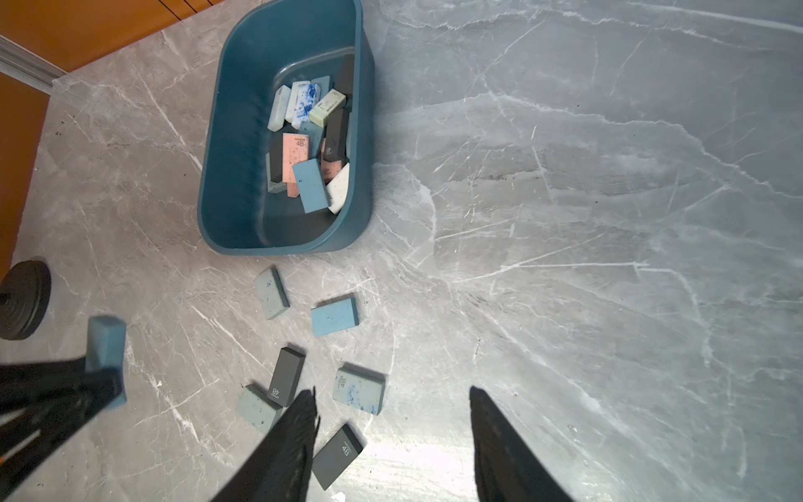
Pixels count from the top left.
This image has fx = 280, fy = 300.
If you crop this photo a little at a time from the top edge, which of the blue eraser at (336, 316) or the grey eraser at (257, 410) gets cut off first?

the blue eraser

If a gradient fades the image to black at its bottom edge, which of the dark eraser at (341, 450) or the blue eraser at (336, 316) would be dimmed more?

the dark eraser

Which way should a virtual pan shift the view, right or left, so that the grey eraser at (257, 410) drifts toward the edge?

right

